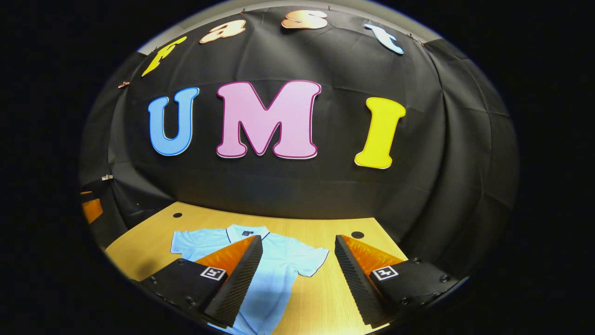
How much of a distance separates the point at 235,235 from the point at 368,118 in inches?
27.33

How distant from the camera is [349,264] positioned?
0.292 ft

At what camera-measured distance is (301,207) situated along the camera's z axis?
2.006 feet

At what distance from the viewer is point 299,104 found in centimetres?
44.4

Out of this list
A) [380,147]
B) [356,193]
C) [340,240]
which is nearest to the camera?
[340,240]

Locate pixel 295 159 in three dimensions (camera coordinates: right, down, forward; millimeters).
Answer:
(-9, -47, 511)

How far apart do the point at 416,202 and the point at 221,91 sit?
1.005m

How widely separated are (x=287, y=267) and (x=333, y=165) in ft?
1.366

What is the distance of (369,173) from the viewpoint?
0.537 m

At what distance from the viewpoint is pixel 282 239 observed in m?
0.497

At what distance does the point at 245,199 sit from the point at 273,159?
0.247 m

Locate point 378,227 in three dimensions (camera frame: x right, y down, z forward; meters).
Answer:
(0.358, 0.281, 0.550)

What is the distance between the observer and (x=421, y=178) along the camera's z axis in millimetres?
519

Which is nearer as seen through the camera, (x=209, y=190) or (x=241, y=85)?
(x=241, y=85)

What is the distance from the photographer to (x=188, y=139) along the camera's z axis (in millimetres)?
450

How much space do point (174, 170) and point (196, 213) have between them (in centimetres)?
26.0

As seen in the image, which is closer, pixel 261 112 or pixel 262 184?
pixel 261 112

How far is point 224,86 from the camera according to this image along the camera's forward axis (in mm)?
400

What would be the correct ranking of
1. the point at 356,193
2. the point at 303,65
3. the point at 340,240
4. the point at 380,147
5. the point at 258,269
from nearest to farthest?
the point at 340,240 < the point at 258,269 < the point at 303,65 < the point at 380,147 < the point at 356,193

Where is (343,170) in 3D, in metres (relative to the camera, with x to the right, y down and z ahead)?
(0.167, -0.004, 0.533)

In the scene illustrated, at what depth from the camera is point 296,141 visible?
1.595 ft

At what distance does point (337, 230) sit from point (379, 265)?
20.91 inches

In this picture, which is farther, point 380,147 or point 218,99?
point 380,147
